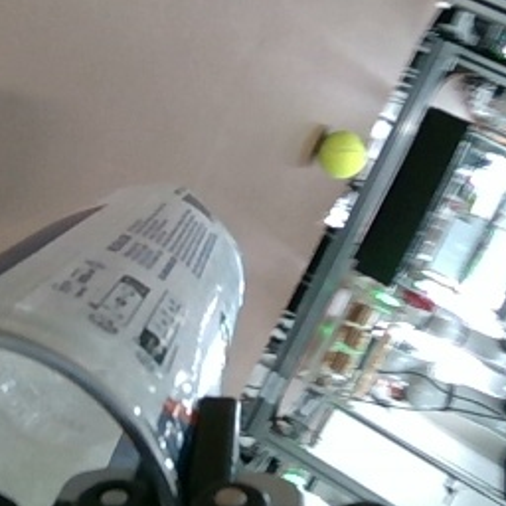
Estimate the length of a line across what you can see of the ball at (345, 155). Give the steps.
Physical size ≈ 7.0 cm
Edge pixels: (317, 155), (366, 155)
Size in the image = 366 - 317 = 49 px
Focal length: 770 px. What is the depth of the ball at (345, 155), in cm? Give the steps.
Depth = focal length × physical size / size in the image = 770 × 7.0 / 49 = 110.0 cm
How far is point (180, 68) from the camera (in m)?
0.556
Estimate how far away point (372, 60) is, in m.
1.160
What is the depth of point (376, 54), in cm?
116.0
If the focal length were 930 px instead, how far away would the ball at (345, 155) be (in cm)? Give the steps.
Depth = focal length × physical size / size in the image = 930 × 7.0 / 49 = 132.9 cm
